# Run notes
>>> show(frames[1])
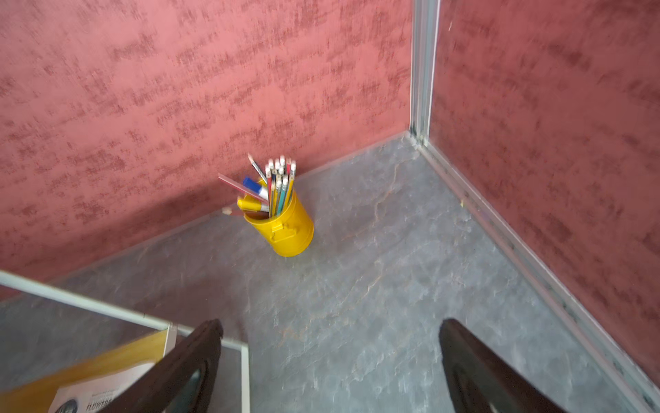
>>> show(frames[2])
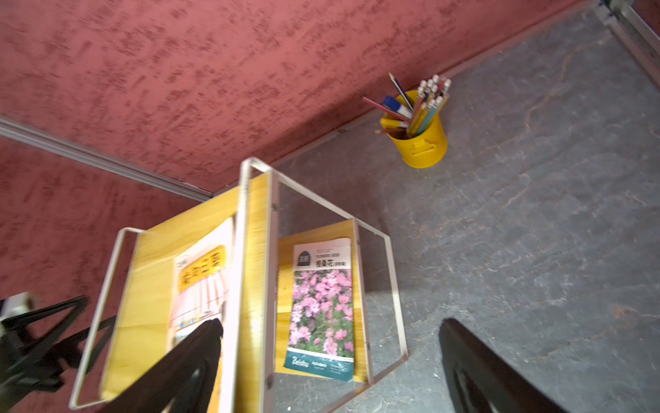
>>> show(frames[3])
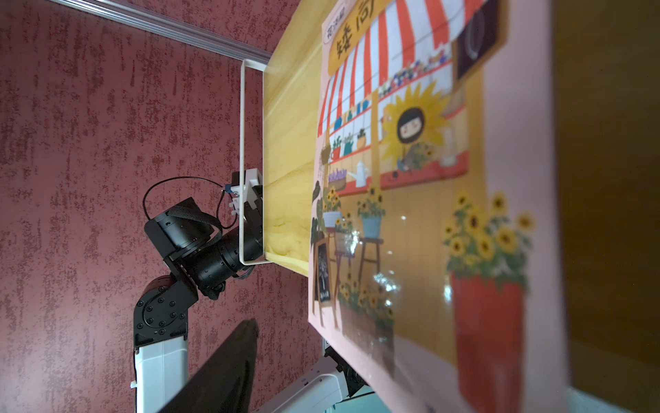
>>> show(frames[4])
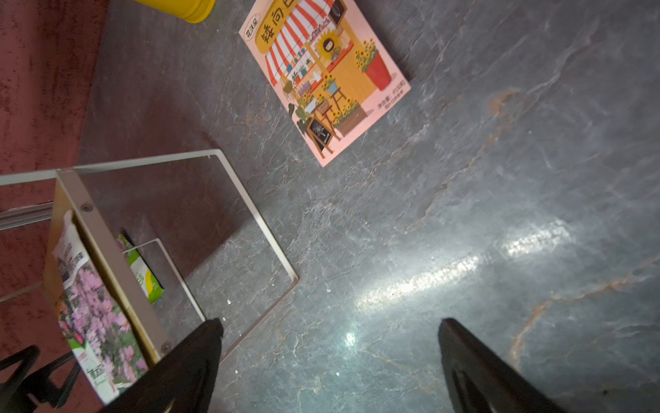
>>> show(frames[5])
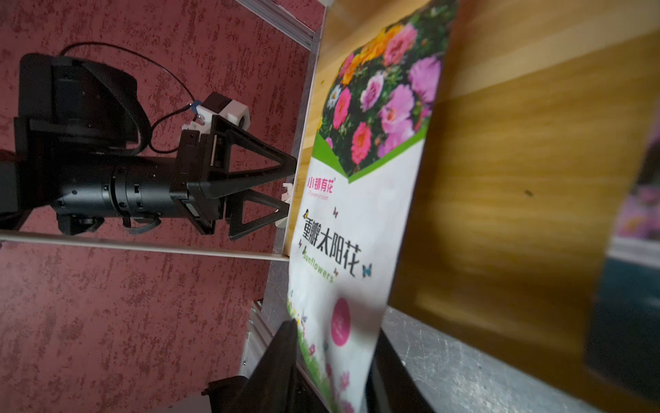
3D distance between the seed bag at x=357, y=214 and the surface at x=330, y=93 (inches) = 3.2
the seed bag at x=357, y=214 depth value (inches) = 3.5
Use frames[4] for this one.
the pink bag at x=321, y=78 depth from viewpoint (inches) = 9.2
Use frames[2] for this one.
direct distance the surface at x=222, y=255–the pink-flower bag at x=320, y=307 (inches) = 6.9
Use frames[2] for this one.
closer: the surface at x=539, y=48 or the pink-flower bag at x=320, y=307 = pink-flower bag at x=320, y=307
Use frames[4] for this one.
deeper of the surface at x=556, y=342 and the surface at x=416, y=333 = surface at x=416, y=333
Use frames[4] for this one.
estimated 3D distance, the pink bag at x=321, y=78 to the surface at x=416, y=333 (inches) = 10.8
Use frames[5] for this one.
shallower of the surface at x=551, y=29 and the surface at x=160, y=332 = surface at x=551, y=29
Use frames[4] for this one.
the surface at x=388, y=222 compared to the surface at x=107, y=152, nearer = surface at x=388, y=222
